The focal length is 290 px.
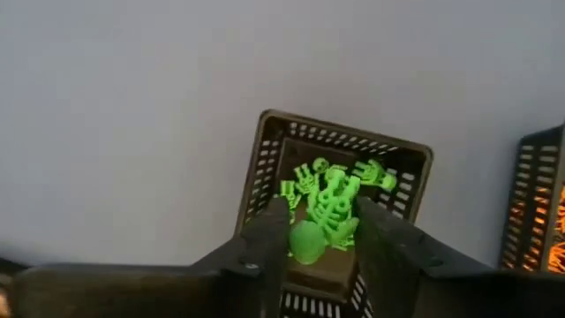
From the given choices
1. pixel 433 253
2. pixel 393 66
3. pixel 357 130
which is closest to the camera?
pixel 433 253

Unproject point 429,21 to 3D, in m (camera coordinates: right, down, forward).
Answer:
(0.111, -0.108, 0.219)

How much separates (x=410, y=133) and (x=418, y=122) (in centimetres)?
1.0

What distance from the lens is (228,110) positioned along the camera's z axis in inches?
9.12

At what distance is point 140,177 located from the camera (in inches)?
9.42

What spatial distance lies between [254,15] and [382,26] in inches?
3.96

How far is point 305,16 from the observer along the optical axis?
22.3 centimetres

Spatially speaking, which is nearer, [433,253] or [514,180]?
[433,253]

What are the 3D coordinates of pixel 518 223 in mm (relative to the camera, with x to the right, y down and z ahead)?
(176, 46, 213)

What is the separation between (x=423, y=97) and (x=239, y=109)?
0.479ft

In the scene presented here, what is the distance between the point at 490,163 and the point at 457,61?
85mm

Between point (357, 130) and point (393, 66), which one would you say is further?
point (393, 66)

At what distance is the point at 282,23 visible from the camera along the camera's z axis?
0.735 ft

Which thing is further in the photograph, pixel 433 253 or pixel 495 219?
pixel 495 219

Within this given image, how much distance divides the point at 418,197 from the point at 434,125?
0.076 m

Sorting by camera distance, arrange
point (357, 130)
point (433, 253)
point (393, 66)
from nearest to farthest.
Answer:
point (433, 253)
point (357, 130)
point (393, 66)

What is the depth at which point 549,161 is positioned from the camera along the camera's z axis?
0.190m

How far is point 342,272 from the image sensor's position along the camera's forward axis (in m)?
0.235

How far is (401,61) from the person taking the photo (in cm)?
22.2

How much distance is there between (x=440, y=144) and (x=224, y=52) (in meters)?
0.187

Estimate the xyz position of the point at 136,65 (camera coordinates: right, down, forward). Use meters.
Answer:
(-0.122, -0.079, 0.232)

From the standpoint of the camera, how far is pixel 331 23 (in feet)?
0.730

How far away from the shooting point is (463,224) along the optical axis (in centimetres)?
23.0
